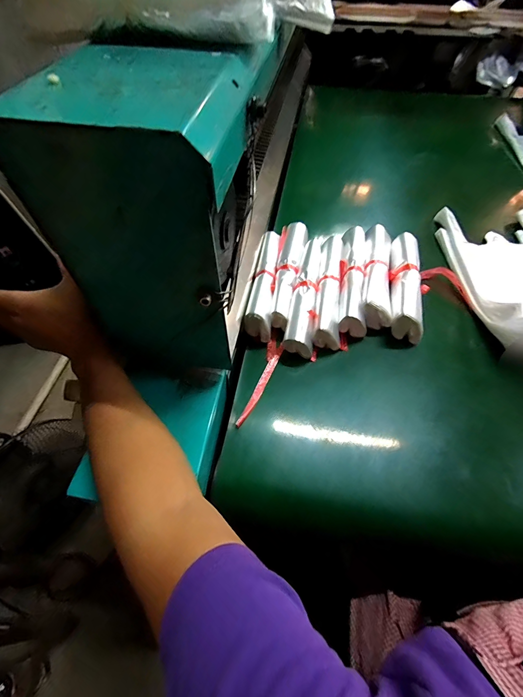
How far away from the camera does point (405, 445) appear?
41.7 cm

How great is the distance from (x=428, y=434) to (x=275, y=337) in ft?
0.85

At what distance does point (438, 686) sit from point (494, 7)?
76.34 inches

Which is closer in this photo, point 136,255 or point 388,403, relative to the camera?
point 136,255

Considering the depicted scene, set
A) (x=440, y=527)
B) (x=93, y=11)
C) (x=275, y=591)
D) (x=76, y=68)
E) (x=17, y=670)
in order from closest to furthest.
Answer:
(x=275, y=591), (x=76, y=68), (x=93, y=11), (x=440, y=527), (x=17, y=670)

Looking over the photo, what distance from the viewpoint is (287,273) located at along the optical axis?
50.5 centimetres

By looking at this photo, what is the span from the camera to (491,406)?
1.445ft

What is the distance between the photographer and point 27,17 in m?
0.25

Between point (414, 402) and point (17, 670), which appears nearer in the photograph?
point (414, 402)

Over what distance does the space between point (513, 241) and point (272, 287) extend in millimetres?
512

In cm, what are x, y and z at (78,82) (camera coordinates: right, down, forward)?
(-12.1, -17.6, 20.4)

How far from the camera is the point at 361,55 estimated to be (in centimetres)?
107.5

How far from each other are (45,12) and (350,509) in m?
0.56

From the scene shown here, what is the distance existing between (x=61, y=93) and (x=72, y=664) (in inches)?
46.73

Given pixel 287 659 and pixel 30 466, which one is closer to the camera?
pixel 287 659

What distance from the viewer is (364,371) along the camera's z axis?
0.48m

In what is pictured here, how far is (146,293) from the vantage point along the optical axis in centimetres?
28.2

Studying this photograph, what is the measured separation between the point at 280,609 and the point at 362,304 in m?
0.40

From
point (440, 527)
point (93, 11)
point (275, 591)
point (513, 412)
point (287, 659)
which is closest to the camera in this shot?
point (287, 659)

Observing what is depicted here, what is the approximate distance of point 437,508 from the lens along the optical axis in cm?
37.4

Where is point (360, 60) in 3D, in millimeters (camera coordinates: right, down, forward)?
(352, -1021, 1094)

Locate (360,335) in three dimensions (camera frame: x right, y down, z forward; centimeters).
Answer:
(15.9, -2.0, 49.5)

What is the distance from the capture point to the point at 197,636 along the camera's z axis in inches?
6.45
